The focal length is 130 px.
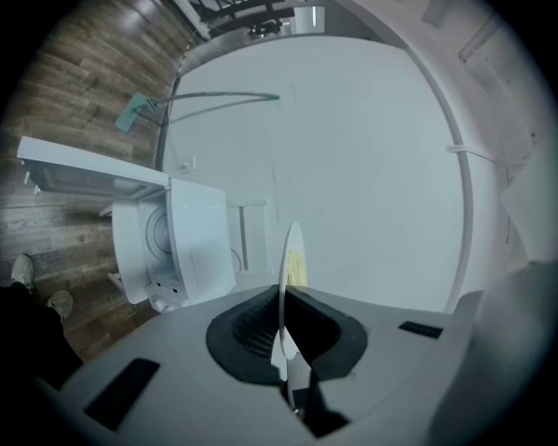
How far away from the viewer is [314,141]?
533mm

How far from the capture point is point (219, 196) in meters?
0.501

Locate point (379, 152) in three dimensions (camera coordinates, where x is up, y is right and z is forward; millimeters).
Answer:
(325, 456, 482)

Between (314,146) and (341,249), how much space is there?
47.8 cm

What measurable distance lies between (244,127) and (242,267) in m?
0.710

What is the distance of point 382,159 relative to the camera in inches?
19.04

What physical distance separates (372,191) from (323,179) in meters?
0.227

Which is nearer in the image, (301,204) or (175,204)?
(175,204)

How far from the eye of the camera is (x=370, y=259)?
529 millimetres

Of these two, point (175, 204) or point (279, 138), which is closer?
point (175, 204)

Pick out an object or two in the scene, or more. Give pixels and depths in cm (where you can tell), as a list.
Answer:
- microwave [179, 249]: 29.8 cm
- plate [289, 261]

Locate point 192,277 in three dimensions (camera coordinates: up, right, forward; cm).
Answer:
(-16.4, -26.2, 33.0)

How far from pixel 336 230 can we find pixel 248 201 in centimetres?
41.4

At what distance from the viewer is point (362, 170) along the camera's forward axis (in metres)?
0.507

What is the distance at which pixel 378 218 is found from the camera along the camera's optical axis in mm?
510

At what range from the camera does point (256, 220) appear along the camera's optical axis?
584 millimetres

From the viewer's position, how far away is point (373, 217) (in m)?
0.514

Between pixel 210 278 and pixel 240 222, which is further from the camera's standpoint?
pixel 240 222
